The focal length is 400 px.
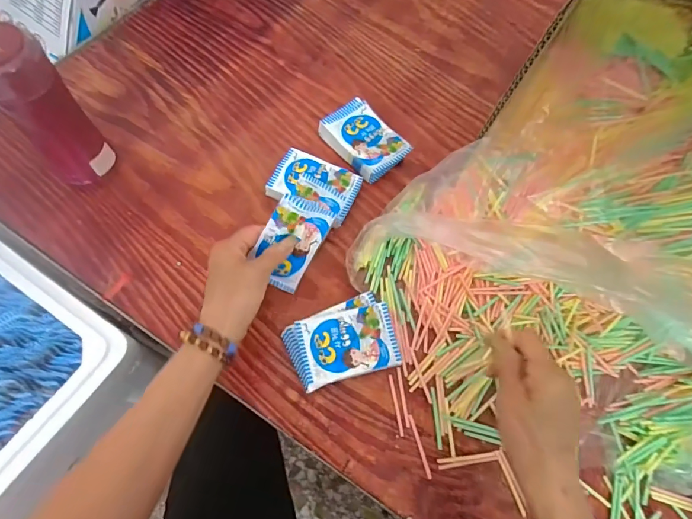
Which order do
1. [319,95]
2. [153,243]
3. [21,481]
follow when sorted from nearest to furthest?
[21,481]
[153,243]
[319,95]

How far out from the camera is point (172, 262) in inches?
18.88

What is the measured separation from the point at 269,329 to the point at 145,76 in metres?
0.42

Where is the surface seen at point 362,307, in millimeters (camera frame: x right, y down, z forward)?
(18, 53, 451)

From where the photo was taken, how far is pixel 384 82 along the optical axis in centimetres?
61.4

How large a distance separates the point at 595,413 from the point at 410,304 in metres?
0.23

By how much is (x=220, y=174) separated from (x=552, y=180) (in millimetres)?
410

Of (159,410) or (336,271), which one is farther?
(336,271)

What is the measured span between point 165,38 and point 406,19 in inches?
15.24

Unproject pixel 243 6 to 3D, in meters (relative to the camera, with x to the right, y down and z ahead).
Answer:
(-0.168, -0.413, 0.656)

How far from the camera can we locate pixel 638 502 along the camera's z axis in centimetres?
40.9

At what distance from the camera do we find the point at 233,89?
589 mm

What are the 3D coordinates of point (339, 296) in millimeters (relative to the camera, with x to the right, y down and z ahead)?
(-8, 44, 478)

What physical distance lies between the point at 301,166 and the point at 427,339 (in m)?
0.26

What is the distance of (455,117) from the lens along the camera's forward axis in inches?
23.69

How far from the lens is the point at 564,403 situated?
1.042 feet

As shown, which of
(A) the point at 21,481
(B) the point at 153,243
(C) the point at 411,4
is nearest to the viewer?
(A) the point at 21,481

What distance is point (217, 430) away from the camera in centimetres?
56.1

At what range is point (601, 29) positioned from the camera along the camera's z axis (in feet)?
1.51

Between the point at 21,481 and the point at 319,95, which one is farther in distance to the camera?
the point at 319,95

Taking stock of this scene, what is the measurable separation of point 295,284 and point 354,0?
51.8 cm

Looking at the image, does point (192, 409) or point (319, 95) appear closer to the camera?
point (192, 409)

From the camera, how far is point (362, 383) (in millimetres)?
439
